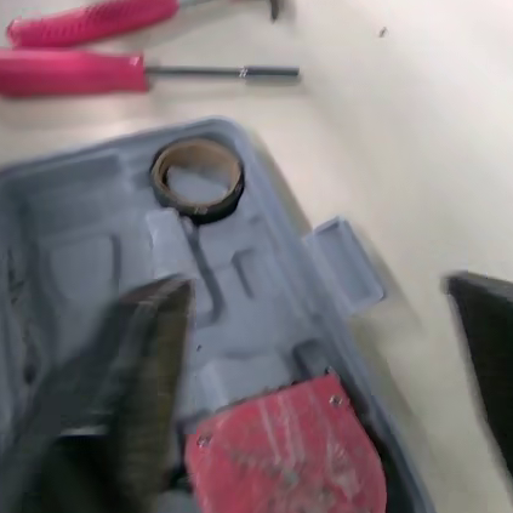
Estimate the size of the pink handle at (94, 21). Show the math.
Physical span: about 9.6 cm
Edges: (9, 39), (179, 4)
Span in the image = sqrt((179 - 9)^2 + (39 - 4)^2) = 174 px
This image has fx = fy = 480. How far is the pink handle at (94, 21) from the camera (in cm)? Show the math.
Depth = focal length * physical span / span in the image = 480 * 9.6 / 174 = 26.5 cm
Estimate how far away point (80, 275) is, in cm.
19.3
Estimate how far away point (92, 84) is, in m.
0.25
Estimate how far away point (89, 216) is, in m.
0.21
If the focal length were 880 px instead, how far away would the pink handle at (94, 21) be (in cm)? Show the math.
Depth = focal length * physical span / span in the image = 880 * 9.6 / 174 = 48.6 cm
